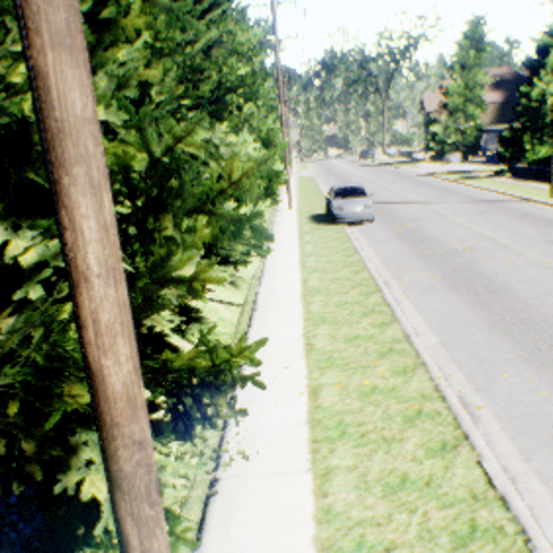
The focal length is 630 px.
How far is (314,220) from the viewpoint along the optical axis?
30.4 metres

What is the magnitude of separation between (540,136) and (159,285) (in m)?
41.8

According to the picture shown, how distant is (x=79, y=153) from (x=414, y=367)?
8.67 m

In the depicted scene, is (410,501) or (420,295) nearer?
(410,501)

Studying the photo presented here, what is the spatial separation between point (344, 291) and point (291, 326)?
302 centimetres

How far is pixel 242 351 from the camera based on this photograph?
14.9 feet

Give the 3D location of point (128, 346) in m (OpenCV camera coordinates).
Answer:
(-0.57, 0.28, 2.36)

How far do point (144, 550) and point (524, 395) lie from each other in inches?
303

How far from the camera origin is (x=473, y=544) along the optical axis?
560 cm

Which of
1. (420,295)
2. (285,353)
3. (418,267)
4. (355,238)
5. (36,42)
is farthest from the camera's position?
(355,238)

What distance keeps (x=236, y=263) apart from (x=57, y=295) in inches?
263

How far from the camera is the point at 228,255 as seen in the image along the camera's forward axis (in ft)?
34.5

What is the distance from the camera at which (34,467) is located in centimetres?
434

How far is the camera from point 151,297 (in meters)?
5.08

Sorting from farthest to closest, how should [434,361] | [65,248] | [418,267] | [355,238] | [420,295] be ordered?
[355,238], [418,267], [420,295], [434,361], [65,248]

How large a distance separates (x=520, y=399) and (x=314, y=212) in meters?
25.4

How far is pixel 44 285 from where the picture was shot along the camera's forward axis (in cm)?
477

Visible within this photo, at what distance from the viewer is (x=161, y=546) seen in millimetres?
2535

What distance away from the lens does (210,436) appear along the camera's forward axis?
828 centimetres

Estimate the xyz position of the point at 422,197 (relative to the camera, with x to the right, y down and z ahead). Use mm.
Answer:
(8287, -4337, 36868)

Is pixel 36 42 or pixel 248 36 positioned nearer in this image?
pixel 36 42

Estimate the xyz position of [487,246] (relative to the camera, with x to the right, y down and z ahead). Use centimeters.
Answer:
(664, -85, 2030)

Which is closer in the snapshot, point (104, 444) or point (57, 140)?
point (57, 140)
